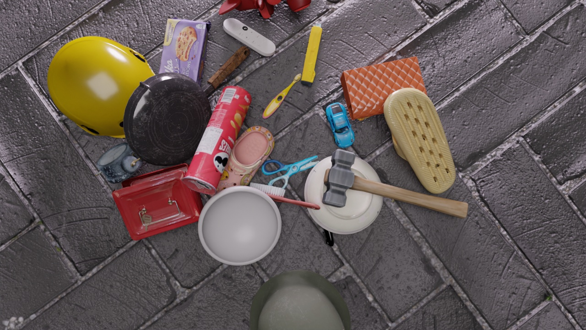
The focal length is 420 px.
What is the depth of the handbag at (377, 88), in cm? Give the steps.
Opposite edges: (344, 97), (422, 78)
Actual size across the view ≈ 18.3 cm
Size in the image = √((422 − 344)² + (97 − 78)²) = 80 px
Depth = focal length × actual size ÷ size in the image = 420 × 18.3 ÷ 80 = 96.1 cm
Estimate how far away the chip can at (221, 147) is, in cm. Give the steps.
Opposite edges: (243, 88), (196, 191)
Actual size across the view ≈ 23.9 cm
Size in the image = √((243 − 196)² + (191 − 88)²) = 113 px
Depth = focal length × actual size ÷ size in the image = 420 × 23.9 ÷ 113 = 88.8 cm
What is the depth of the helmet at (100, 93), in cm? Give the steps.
Opposite edges: (51, 61), (129, 98)
Actual size across the view ≈ 18.3 cm
Size in the image = √((129 − 51)² + (98 − 61)²) = 86 px
Depth = focal length × actual size ÷ size in the image = 420 × 18.3 ÷ 86 = 89.4 cm
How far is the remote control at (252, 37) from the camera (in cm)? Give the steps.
Opposite edges: (223, 21), (274, 52)
Actual size across the view ≈ 13.9 cm
Size in the image = √((274 − 223)² + (52 − 21)²) = 60 px
Depth = focal length × actual size ÷ size in the image = 420 × 13.9 ÷ 60 = 97.3 cm
